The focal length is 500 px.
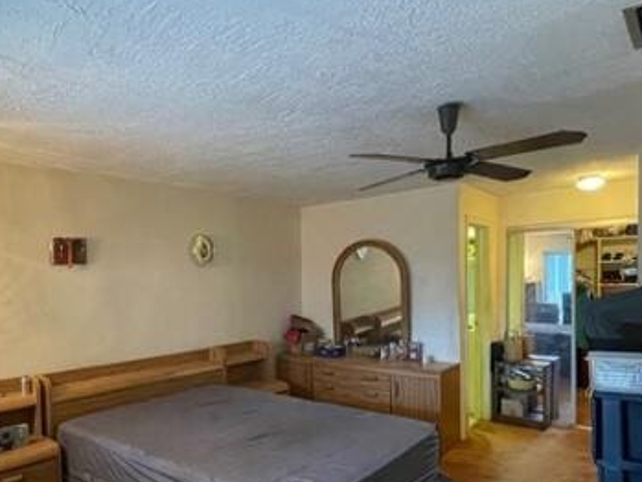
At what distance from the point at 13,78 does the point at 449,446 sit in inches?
173

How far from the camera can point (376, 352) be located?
5264 mm

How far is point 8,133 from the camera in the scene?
2.72 meters

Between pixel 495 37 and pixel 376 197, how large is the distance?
131 inches

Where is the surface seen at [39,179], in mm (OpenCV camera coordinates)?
(-2089, -452, 3485)

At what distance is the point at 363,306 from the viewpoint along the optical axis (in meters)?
5.52

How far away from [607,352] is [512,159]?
2.80 m

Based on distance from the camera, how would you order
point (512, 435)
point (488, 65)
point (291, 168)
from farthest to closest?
point (512, 435), point (291, 168), point (488, 65)

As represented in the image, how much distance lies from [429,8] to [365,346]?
4.03m

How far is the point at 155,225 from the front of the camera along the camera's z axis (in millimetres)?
4274

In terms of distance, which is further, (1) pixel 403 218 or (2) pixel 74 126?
(1) pixel 403 218

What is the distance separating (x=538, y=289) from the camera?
6132 millimetres

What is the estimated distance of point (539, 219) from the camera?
18.7 feet

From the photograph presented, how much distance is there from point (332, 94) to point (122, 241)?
2.35m

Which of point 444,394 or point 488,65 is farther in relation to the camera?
point 444,394

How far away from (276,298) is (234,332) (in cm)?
75

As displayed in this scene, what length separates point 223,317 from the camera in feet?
16.0

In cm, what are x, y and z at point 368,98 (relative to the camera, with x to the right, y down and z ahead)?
(20, -67, 261)

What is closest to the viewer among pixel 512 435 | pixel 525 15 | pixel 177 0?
pixel 177 0

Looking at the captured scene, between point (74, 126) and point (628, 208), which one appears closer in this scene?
point (74, 126)

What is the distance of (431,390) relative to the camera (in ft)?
14.6

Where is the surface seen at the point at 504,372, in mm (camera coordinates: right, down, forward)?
(1946, 1471, 5671)

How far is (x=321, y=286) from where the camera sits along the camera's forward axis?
5797mm
